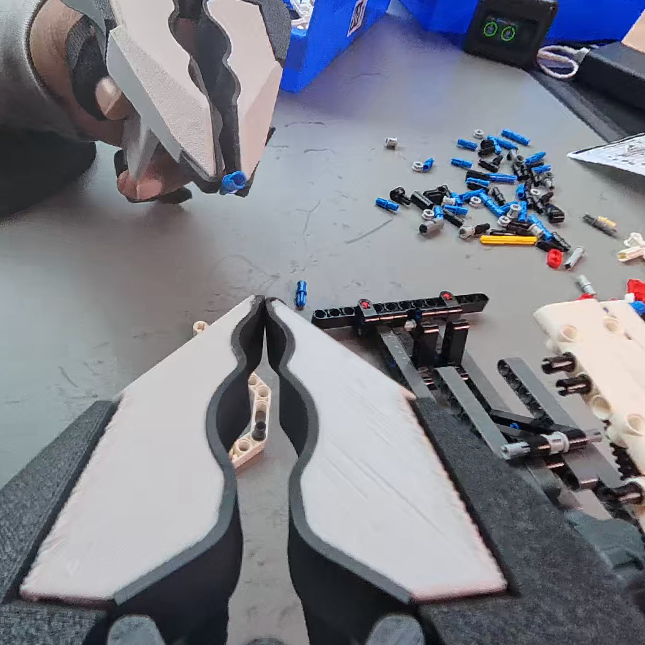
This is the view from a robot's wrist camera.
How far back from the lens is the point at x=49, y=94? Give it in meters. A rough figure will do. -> 0.25m or so.
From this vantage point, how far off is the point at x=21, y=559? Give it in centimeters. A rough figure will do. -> Around 6cm.
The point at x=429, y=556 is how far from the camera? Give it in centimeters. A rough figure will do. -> Depth: 7cm.
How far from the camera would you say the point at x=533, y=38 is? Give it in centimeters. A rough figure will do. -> Estimated at 55cm.
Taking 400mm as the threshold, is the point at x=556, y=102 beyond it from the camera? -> yes
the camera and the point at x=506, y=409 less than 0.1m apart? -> no
